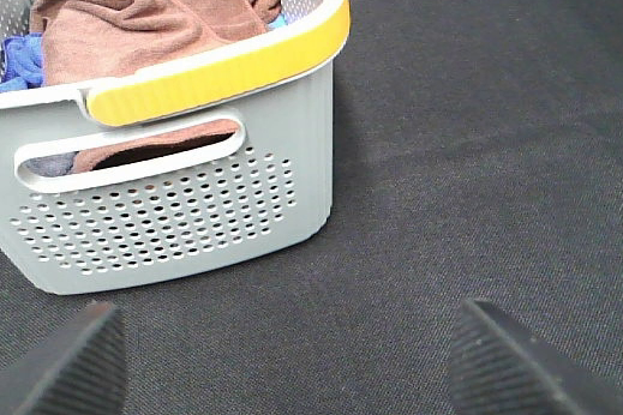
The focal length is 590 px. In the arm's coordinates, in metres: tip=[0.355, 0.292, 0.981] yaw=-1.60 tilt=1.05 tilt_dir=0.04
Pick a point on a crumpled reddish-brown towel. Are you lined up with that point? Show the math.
Crumpled reddish-brown towel: at (145, 11)
Where the gripper would land, going straight down: below the picture
Error right in the picture ≈ -0.131 m
Error up in the picture ≈ 0.366 m
Picture right, in the arm's axes = (cos(yaw), sin(yaw)) = (cos(-1.60), sin(-1.60)) = (-0.029, -1.000)
Picture up, in the arm's axes = (-sin(yaw), cos(yaw)) = (1.000, -0.029)
Move = error right * picture right + error up * picture up = -0.131 * (-0.029, -1.000) + 0.366 * (1.000, -0.029) = (0.370, 0.120) m
Goal = tip + move = (0.355, 0.292) + (0.370, 0.120) = (0.725, 0.412) m
Length of the move = sqrt(0.370^2 + 0.120^2) = 0.389 m
Lined up (within 0.02 m)? 0.389 >= 0.02, so no
